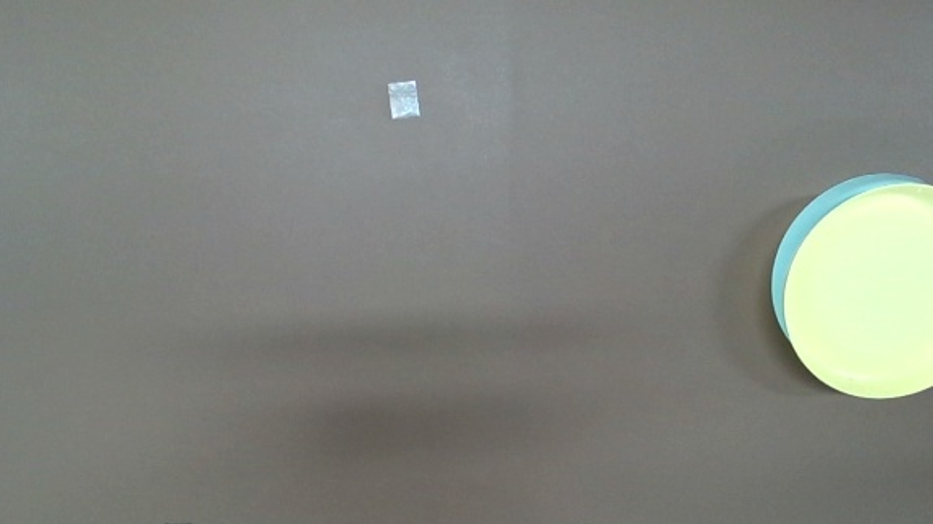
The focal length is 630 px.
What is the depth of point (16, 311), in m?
0.56
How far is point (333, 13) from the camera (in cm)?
52.2
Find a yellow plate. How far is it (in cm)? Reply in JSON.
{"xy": [859, 285], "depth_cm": 54.8}
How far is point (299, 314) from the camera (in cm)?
56.2
